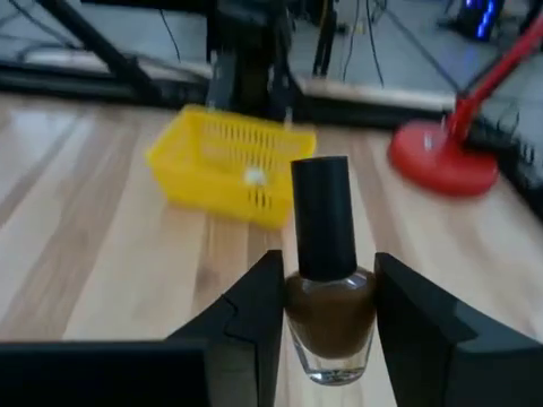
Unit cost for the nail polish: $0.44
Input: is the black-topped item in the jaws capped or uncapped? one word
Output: Capped
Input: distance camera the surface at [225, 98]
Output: About 52.1 cm.
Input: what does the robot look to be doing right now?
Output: It's holding a small bottle above the table, near a basket.
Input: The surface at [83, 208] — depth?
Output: About 37.4 cm.
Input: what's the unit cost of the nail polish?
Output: $0.44 each
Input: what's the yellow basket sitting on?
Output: the wooden table
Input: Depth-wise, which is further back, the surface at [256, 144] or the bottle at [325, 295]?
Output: The surface at [256, 144].
